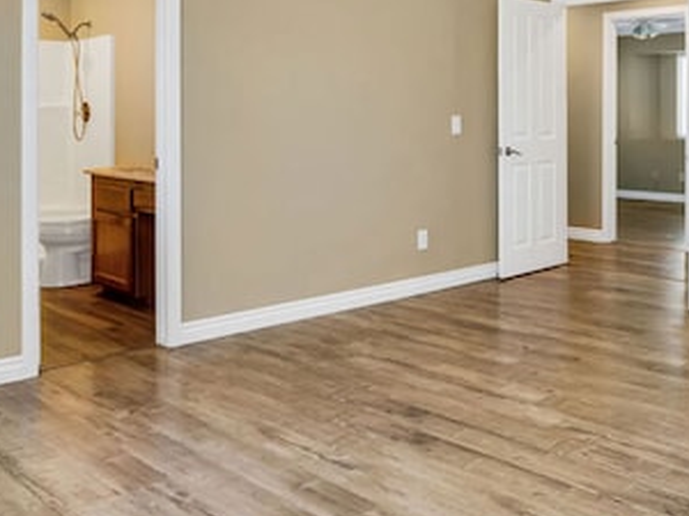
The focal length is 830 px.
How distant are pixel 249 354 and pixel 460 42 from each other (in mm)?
2785

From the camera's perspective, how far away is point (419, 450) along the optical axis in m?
3.11

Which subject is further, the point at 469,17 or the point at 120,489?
the point at 469,17

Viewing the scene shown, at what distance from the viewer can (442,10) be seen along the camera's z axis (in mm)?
5690

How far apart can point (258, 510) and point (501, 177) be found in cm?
392

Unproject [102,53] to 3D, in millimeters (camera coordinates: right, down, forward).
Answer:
(-1968, -1708, 7146)

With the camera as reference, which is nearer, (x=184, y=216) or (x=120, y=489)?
(x=120, y=489)

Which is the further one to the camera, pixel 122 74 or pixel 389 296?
pixel 122 74

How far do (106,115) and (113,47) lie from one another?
22.4 inches

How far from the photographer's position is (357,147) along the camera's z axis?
5.33 meters

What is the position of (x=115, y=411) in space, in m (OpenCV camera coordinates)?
(-0.93, 0.63, 3.73)

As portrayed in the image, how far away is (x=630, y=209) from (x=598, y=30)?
3.38 meters

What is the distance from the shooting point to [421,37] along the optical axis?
18.4 ft

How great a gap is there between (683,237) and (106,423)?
21.1 ft

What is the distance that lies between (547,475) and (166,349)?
8.08 ft

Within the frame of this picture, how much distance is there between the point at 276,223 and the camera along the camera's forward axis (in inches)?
197

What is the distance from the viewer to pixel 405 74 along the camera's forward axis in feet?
18.2

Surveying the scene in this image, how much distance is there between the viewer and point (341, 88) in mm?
5195

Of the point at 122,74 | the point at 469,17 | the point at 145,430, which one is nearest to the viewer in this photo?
the point at 145,430

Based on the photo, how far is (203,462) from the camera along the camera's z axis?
3.13 metres

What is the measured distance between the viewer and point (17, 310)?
4203mm

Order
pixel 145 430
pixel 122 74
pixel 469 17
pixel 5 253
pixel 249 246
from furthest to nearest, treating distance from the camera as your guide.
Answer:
pixel 122 74, pixel 469 17, pixel 249 246, pixel 5 253, pixel 145 430

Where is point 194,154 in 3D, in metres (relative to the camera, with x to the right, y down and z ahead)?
(-0.79, -0.57, 4.63)
